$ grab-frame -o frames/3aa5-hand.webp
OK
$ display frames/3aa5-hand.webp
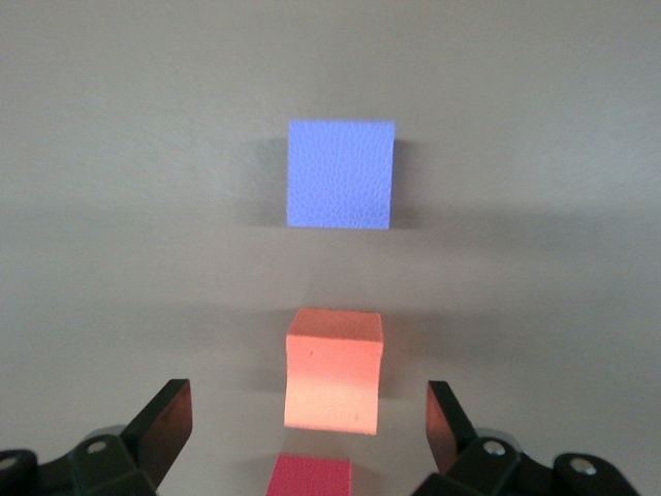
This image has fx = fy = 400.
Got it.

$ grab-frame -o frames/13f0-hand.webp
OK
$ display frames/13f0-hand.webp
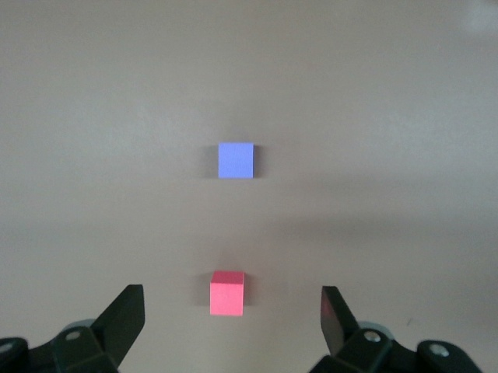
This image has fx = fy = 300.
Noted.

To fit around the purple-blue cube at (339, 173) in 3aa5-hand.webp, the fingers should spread 2.4 in.
